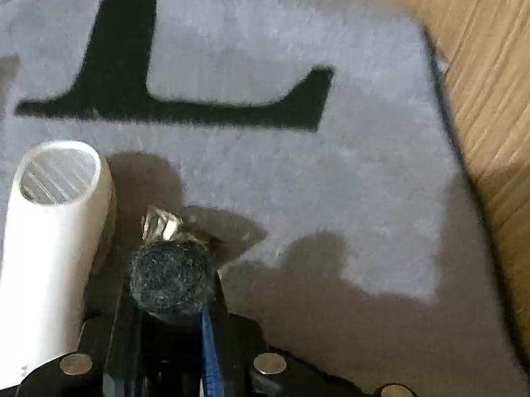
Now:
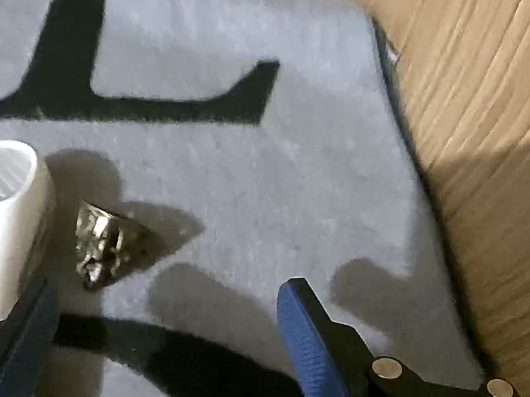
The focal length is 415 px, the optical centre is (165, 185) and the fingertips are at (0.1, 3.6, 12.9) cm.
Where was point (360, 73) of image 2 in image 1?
[413, 82]
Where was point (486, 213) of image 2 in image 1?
out of view
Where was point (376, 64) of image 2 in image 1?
[428, 74]
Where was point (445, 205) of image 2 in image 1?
[495, 215]
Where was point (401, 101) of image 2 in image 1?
[451, 111]
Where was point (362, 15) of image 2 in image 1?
[413, 23]
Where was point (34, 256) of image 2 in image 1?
[97, 260]
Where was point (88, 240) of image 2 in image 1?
[155, 245]
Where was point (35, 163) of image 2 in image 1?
[99, 165]
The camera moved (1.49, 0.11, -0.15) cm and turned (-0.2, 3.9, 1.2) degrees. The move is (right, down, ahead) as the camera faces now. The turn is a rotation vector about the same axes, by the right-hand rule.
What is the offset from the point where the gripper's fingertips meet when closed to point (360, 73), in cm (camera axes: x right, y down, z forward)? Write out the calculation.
Same point in image 1: (413, 82)
Lens distortion: too large to triangulate
Depth by eye ≈ 21.3 cm
Right of the camera ≈ 11.2 cm
Down from the camera ≈ -6.4 cm
Offset = (right, down, depth) - fingertips = (11.2, -6.4, 21.3) - (0.1, 3.6, 12.9) = (11.1, -10.0, 8.4) cm
Between the fingers? no
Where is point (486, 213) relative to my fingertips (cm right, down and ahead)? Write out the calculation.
Same point in image 1: out of view, so can't triangulate
Depth by eye ≈ 13.4 cm
Right of the camera ≈ 13.4 cm
Down from the camera ≈ 1.2 cm
Offset = (right, down, depth) - fingertips = (13.4, 1.2, 13.4) - (0.1, 3.6, 12.9) = (13.3, -2.4, 0.5) cm
Between the fingers? no
